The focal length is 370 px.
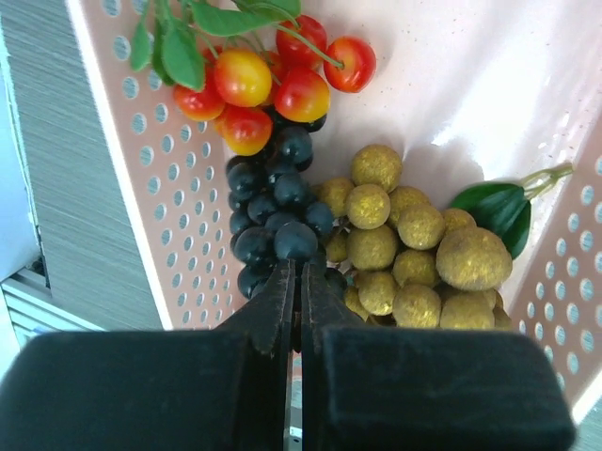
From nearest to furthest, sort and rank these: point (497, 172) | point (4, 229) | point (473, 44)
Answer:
point (473, 44) < point (497, 172) < point (4, 229)

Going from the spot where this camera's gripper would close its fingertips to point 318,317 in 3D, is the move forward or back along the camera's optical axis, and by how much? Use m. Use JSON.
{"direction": "back", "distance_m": 0.061}

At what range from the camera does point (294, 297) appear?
108mm

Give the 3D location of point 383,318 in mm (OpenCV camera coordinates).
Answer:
(43, 48, 195)

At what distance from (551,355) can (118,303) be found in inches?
13.98

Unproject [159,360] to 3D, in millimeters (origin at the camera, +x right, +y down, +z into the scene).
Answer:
(-13, 12, 32)

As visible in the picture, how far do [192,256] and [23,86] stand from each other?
0.575ft

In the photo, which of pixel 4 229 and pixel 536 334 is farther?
pixel 4 229

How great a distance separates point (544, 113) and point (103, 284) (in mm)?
369

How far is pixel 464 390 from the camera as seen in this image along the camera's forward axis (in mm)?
31

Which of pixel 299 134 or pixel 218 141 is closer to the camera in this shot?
pixel 299 134

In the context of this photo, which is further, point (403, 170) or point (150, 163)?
point (403, 170)

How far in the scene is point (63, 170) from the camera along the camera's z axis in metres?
0.285

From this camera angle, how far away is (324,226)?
0.572 ft

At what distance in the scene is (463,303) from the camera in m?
0.154

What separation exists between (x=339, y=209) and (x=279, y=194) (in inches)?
1.26

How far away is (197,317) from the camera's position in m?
0.236

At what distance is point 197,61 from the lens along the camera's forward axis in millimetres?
143

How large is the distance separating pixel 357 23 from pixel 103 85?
117mm

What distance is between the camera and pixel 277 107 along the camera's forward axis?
6.73 inches

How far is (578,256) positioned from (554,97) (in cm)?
7.4

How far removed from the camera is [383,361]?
0.033 meters

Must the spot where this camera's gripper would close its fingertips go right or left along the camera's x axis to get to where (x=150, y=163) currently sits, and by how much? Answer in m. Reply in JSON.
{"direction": "left", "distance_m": 0.067}

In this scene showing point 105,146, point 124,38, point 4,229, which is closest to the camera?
point 124,38

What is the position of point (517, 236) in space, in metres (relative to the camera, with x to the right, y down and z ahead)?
(0.116, 0.005, 0.197)

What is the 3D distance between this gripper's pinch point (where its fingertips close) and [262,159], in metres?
0.067

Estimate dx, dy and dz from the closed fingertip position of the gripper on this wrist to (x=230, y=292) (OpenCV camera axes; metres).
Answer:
(-0.051, 0.033, 0.129)
